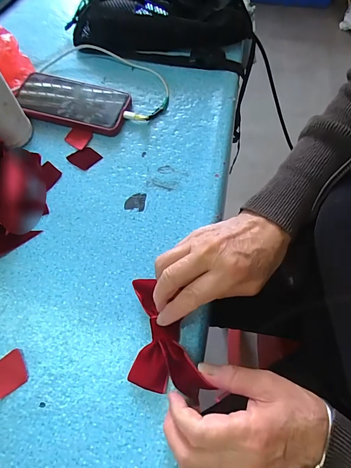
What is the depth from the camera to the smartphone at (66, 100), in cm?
43.9
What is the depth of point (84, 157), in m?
0.408
